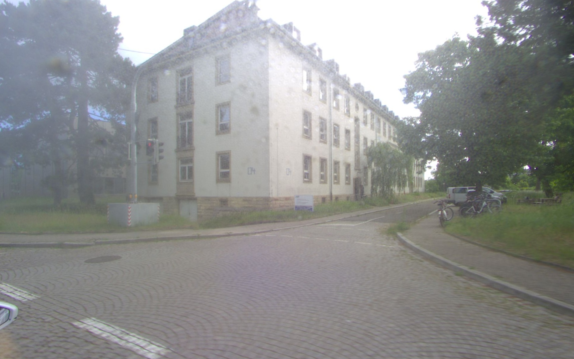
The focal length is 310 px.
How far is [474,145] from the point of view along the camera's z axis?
72.9ft

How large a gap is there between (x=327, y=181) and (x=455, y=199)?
13.5 m

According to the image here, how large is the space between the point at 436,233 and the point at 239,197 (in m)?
14.0

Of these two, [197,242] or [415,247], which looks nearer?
[415,247]

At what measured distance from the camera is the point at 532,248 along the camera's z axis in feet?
23.6

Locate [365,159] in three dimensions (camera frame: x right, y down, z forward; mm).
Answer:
(9563, -2363, 37350)

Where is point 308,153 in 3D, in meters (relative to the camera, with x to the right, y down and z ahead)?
(1.73, -2.05, 25.00)

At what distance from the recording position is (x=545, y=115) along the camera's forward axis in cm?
1036

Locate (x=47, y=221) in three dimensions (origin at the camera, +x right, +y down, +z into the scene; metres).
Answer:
(-9.70, 1.62, 12.51)

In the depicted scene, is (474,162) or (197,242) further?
(474,162)

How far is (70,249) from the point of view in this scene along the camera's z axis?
9.00 metres

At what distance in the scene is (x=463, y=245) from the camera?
8.18 meters

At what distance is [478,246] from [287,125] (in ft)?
53.2

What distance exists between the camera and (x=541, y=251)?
22.1 ft

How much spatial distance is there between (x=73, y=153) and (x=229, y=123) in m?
10.8

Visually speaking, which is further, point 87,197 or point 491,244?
point 87,197

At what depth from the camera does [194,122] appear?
24519 millimetres

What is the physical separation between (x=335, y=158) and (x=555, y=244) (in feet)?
74.6

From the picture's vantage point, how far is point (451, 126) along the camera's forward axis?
777 cm

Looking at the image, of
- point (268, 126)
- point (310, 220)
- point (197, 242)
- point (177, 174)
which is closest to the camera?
point (197, 242)

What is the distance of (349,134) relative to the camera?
109ft

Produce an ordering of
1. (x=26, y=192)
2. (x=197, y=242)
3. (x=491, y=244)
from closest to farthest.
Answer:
(x=491, y=244) < (x=197, y=242) < (x=26, y=192)

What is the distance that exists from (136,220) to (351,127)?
1015 inches
